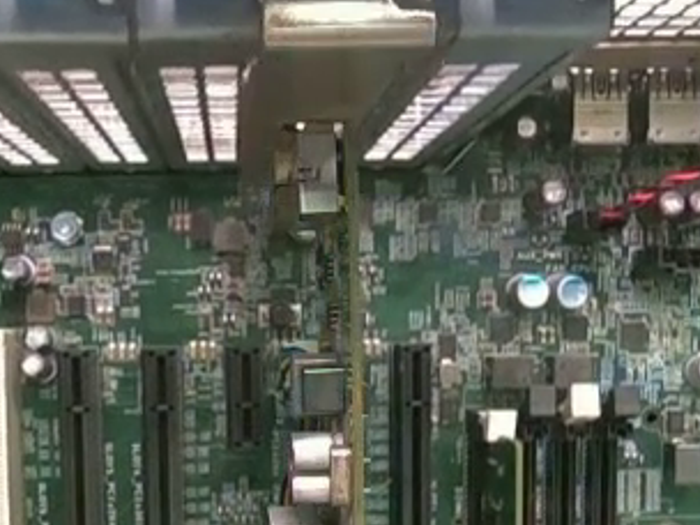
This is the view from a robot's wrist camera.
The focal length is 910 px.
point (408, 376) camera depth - 22.1 centimetres.
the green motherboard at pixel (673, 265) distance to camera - 22.6 centimetres.
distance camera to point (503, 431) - 21.0 centimetres.
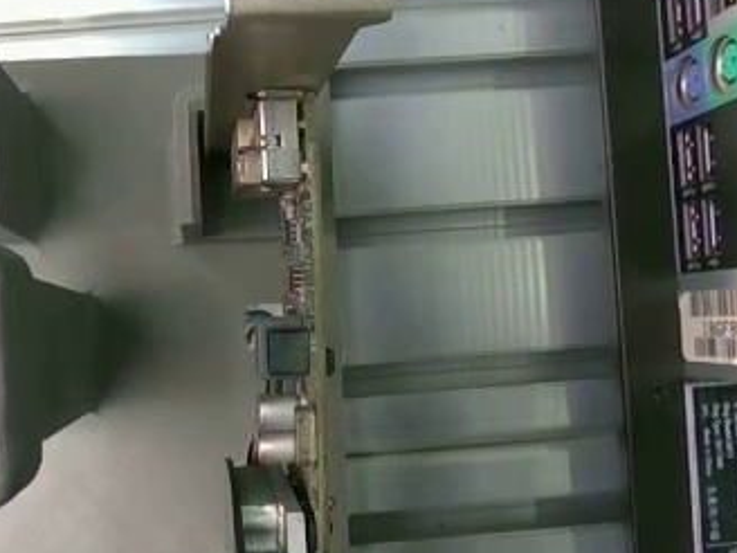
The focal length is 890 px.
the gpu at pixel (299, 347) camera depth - 15.2 centimetres.
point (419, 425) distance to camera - 24.0 centimetres.
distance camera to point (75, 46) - 23.1 centimetres.
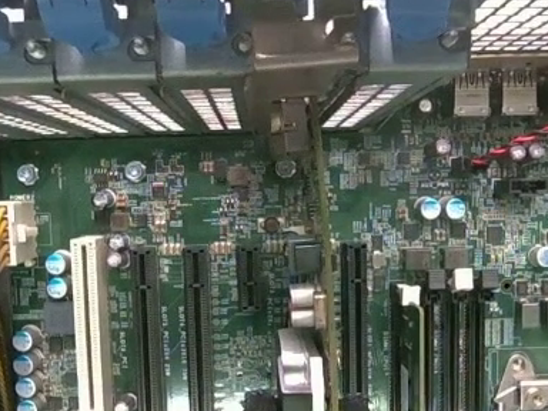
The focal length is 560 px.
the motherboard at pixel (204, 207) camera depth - 22.1 centimetres.
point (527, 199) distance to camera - 22.4 centimetres.
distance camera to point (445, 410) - 22.3 centimetres.
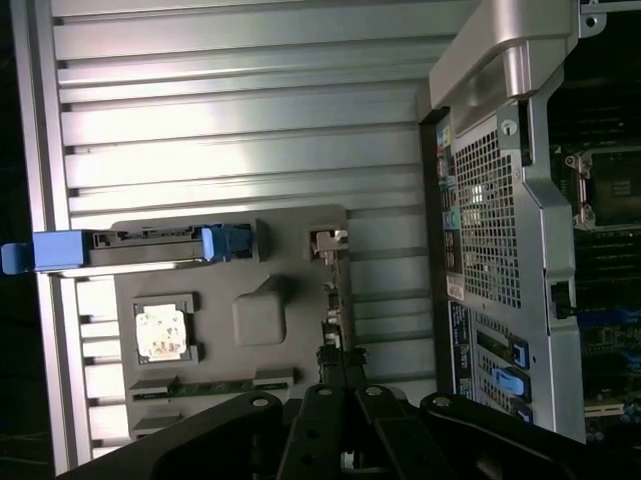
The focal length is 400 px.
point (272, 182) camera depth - 36.9 centimetres.
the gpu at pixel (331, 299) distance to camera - 29.7 centimetres.
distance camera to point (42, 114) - 36.9 centimetres.
